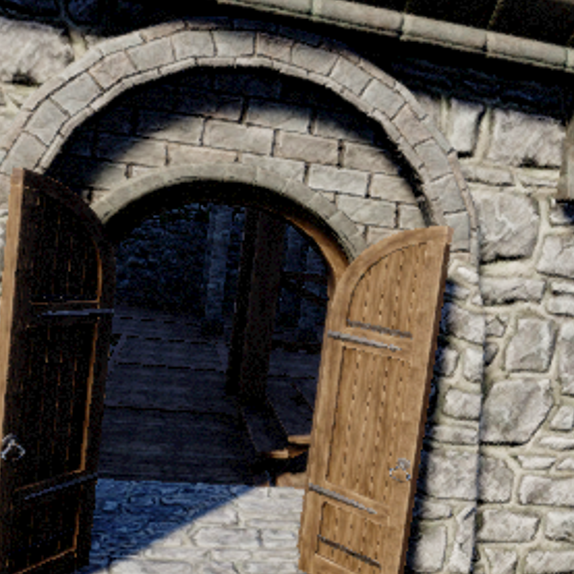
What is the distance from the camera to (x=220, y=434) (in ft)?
28.1

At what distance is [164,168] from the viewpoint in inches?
176

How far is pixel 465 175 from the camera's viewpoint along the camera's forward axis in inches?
190

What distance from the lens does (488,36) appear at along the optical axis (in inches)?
175

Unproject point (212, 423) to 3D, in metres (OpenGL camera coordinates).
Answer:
(-0.99, -1.87, -8.99)

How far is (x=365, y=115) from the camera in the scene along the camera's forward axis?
455 centimetres

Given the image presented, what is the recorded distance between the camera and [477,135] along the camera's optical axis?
15.8 ft

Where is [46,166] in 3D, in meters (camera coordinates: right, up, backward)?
(-1.49, 0.74, -4.23)

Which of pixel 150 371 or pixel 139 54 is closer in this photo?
pixel 139 54

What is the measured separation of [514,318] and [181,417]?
545 centimetres

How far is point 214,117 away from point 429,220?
5.52 feet

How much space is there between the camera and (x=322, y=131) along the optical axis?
4.71 m

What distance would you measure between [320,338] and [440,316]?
14.1 m

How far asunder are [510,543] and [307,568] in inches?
65.1

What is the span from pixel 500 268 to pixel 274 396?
4.51 meters

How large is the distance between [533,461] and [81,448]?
11.1 ft

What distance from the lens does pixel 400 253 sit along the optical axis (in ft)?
14.7

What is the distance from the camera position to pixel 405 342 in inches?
173

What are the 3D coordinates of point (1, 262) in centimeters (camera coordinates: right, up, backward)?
(-173, 14, -414)
